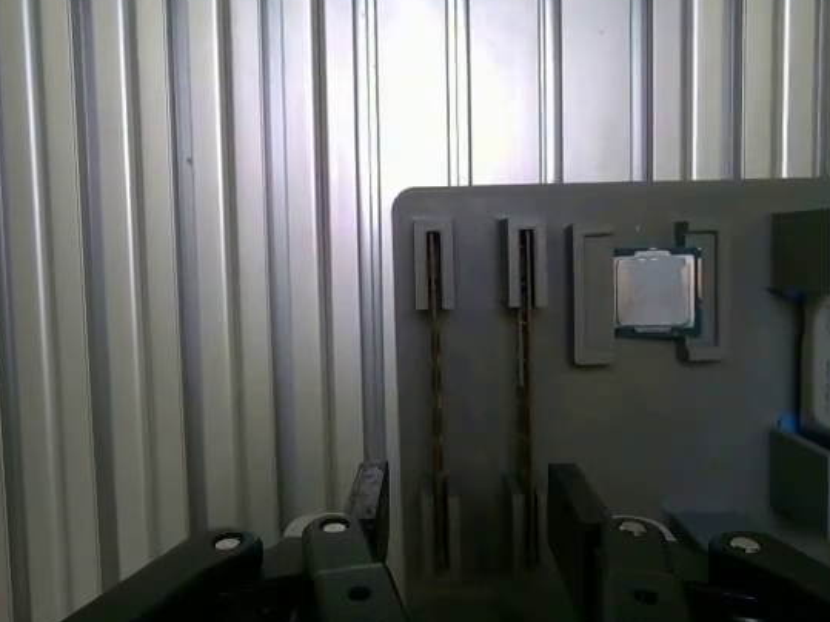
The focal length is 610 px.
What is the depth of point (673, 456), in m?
0.260
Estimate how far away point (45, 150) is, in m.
0.256
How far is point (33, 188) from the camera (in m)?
0.256
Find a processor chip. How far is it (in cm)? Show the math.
Pixel: (656, 280)
Edge pixels: (656, 250), (656, 334)
Size in the image = 334 − 250 = 84 px
Physical size ≈ 3.5 cm
Depth = focal length × physical size / size in the image = 610 × 3.5 / 84 = 25.4 cm
